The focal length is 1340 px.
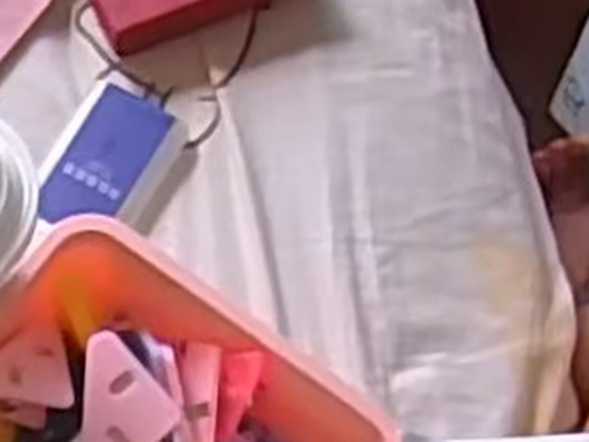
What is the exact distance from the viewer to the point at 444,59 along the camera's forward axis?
555 mm

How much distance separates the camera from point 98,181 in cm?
49.9

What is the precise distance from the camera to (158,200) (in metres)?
0.509

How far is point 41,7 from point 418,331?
192 mm

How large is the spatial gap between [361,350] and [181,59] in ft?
0.435

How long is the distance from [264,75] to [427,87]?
0.217 feet

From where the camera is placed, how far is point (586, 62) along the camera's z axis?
3.028ft

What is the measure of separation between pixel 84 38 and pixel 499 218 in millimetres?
177

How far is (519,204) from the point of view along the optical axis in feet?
1.790

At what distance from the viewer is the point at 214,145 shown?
0.515 meters

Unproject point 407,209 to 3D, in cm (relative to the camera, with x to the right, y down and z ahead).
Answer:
(4.2, -0.4, 52.2)

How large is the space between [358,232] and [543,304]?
7.9cm

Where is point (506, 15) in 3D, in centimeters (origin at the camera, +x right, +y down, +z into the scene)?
(17.6, -17.4, 117.6)

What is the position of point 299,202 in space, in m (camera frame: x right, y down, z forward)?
(0.002, -0.007, 0.510)

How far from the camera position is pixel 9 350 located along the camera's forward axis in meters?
0.442

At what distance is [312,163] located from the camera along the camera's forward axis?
51.5 cm

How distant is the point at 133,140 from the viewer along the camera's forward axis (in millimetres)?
506
